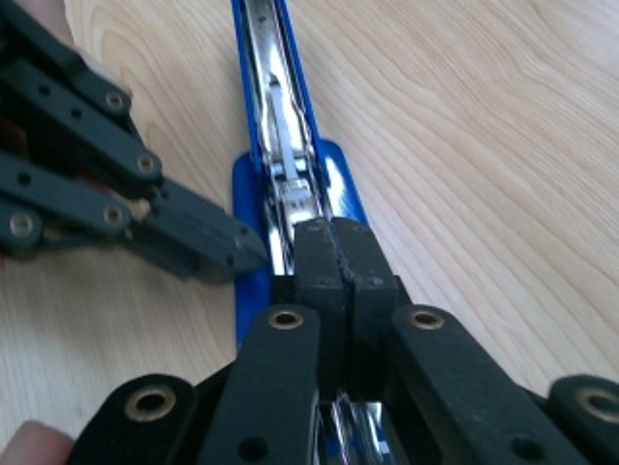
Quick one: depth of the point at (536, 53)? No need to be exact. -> Around 9in
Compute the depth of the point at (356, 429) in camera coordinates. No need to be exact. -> Around 4in
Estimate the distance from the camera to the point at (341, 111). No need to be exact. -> Around 8in
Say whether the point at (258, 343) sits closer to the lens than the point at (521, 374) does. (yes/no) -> Yes
